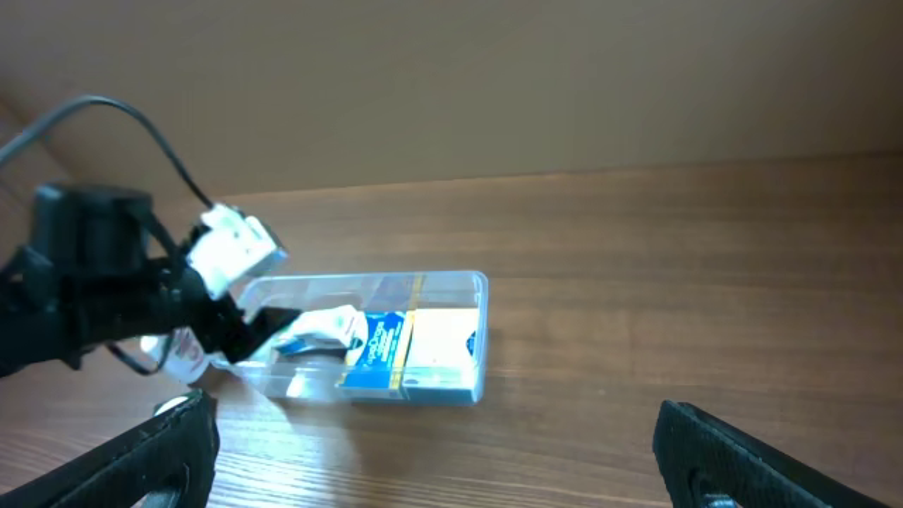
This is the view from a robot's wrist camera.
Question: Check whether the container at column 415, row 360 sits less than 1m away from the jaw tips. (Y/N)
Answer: Y

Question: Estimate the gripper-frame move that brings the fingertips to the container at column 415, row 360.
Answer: left: 0.039m, down: 0.260m, forward: 0.355m

